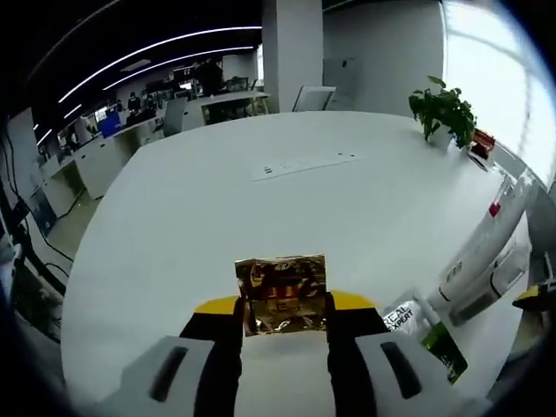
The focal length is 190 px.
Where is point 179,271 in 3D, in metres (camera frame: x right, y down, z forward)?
(-0.131, 0.083, 0.213)

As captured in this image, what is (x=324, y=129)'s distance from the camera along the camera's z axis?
645mm

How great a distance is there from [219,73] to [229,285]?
4.320 m

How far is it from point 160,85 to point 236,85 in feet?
7.398

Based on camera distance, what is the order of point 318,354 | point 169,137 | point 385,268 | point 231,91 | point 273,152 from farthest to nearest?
point 231,91 > point 169,137 > point 273,152 > point 385,268 > point 318,354

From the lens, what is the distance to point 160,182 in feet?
1.301

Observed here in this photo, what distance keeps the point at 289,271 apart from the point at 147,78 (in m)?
5.395

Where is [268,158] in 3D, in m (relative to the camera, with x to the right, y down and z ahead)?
(-0.023, -0.124, 0.448)

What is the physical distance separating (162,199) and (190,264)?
0.196 meters

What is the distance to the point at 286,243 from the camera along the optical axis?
246 millimetres

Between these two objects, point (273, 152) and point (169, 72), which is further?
point (169, 72)

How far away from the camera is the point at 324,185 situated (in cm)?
34.8

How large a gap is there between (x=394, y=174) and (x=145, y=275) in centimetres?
53.0

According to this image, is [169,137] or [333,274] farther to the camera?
[169,137]

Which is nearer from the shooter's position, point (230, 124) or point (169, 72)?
point (230, 124)

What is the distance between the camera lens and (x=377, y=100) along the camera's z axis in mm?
2126

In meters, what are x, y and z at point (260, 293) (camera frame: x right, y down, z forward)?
(-0.012, 0.059, 0.120)

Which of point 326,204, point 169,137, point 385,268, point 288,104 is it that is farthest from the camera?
point 288,104

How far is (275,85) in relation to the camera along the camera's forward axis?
88.32 inches

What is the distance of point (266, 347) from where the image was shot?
0.144m

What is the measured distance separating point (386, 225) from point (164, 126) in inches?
81.40

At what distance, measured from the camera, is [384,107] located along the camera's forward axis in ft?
6.773

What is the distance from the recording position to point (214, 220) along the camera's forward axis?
28.6cm
